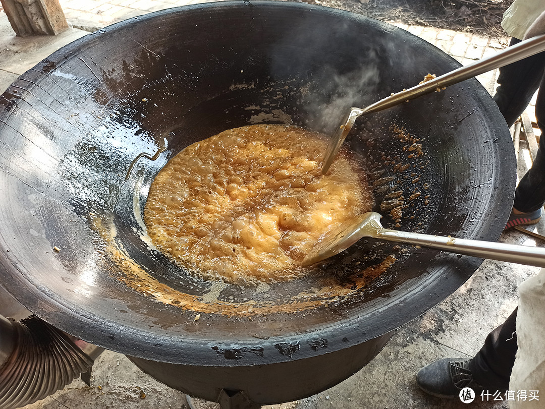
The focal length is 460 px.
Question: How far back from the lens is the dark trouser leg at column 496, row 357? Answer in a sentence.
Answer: The dark trouser leg at column 496, row 357 sits about 1.33 meters away.

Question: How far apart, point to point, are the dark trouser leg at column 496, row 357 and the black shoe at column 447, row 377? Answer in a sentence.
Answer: The distance is about 0.18 meters.

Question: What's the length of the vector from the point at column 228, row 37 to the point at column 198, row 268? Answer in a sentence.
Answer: It's about 0.78 meters.

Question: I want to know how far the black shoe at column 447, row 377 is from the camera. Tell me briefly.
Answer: 1.43 meters.

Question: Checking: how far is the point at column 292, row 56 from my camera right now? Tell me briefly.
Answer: About 1.60 meters from the camera.

